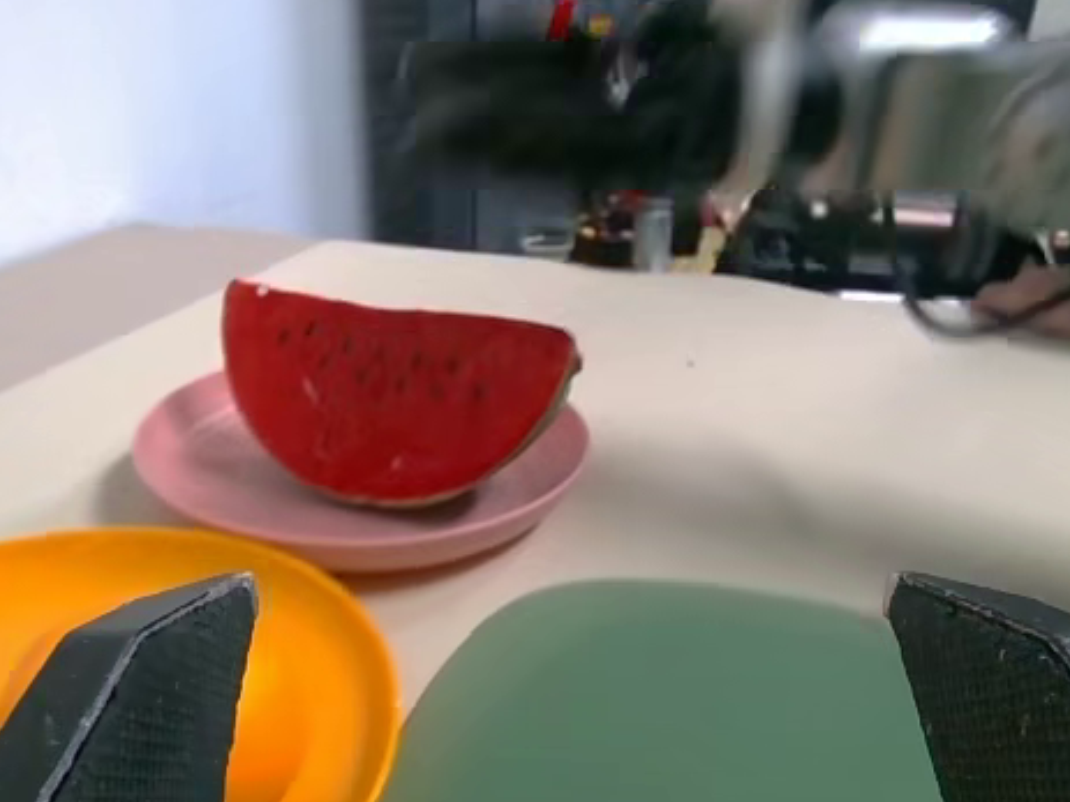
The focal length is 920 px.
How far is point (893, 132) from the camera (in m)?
0.293
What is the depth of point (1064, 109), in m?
0.276
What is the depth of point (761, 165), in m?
0.292
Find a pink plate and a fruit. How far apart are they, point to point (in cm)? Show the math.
Pink plate: pixel (199, 458), depth ≈ 39.6 cm
Fruit: pixel (389, 407), depth ≈ 36.2 cm
Difference in the image plane ≈ 8.8 cm
Depth difference = 39.6 − 36.2 = 3.4 cm
Distance = √(difference in the image plane² + depth difference²) = √(8.8² + 3.4²) = 9.4 cm
